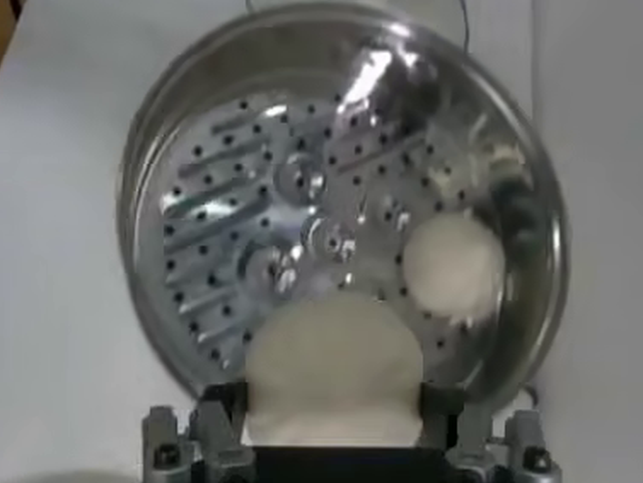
Operator: Which is more close to camera, point [249, 176] or point [79, 154]?
1) point [249, 176]
2) point [79, 154]
Robot: 1)
Operator: Between point [558, 41] and point [268, 439], how far is it?
1) 0.643 meters
2) 0.372 meters
Robot: 1)
Operator: How far into the scene is point [536, 299], counting from the camera?
1) 0.359 meters
2) 0.704 meters
Robot: 1)
Operator: please estimate depth for point [558, 41]
1) 0.685 meters
2) 0.457 meters
Robot: 1)
Operator: Depth ordering question: point [456, 383] in front of point [268, 439] relative to the camera?
1) Yes
2) No
Robot: 2)
Operator: Depth to point [333, 459], please.
1) 0.154 meters
2) 0.086 meters
3) 0.274 meters
Robot: 1)
Operator: Judging from the image, how far is point [536, 299] from point [456, 383]?
1) 0.150 meters
2) 0.092 meters
3) 0.057 meters
Robot: 2)
Operator: Please determine how far apart point [79, 154] and point [249, 176] are.
1) 0.117 meters
2) 0.230 meters
3) 0.164 meters
Robot: 2)
